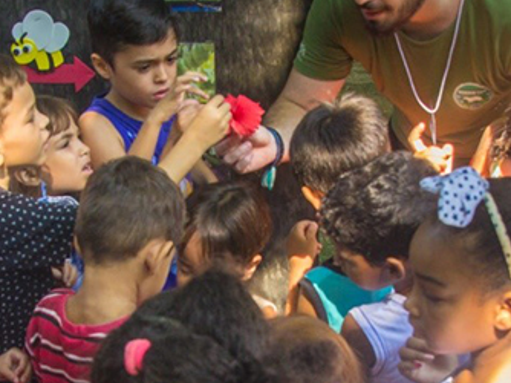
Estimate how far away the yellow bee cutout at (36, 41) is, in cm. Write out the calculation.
Endpoints: (40, 9), (40, 73)
Actual size ~ 25.2 cm
Apparent size = 73 - 9 = 64 px
Focal length ~ 970 px
Distance from the camera = focal length * actual size / apparent size = 970 * 25.2 / 64 = 381.9 cm
